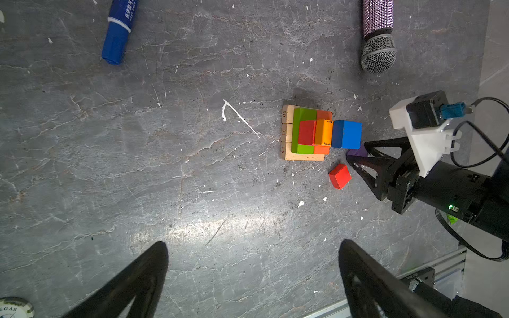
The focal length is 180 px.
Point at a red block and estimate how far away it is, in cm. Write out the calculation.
Position in the image: (340, 176)
Edges: (332, 183), (347, 170)
Size in the image = sqrt((347 - 332)^2 + (183 - 170)^2) = 20 px
Real size: about 3.5 cm
Depth = focal length * real size / size in the image = 180 * 3.5 / 20 = 31.5 cm
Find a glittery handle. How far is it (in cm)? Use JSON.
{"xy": [377, 14], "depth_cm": 28.2}
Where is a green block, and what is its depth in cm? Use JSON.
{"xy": [303, 114], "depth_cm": 24.7}
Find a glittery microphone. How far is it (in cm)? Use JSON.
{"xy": [379, 52], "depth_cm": 28.2}
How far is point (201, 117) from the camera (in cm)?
22.2
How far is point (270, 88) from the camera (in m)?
0.26
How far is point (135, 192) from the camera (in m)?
0.20
